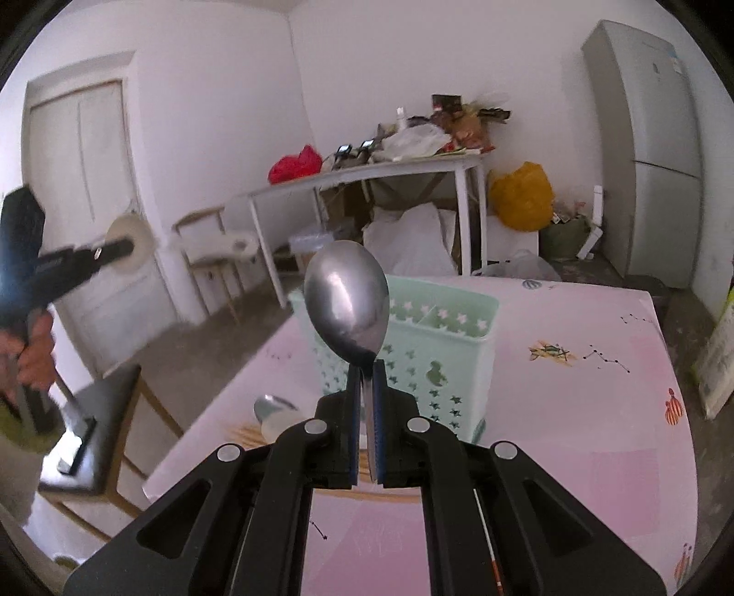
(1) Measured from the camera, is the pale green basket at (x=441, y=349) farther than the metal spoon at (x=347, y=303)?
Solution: yep
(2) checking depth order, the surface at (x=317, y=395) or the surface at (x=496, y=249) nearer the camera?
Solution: the surface at (x=317, y=395)
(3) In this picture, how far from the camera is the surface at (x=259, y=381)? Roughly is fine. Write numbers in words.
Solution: thirty-seven centimetres
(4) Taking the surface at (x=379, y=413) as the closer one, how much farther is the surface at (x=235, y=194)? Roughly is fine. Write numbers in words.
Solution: one hundred seventy-five centimetres
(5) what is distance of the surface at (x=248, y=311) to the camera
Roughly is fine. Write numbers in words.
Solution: one hundred seventy-three centimetres
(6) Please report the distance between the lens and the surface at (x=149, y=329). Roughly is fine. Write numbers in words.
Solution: one hundred sixty-one centimetres
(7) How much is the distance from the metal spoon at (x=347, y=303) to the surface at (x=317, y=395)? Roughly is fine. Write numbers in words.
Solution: twenty-six centimetres
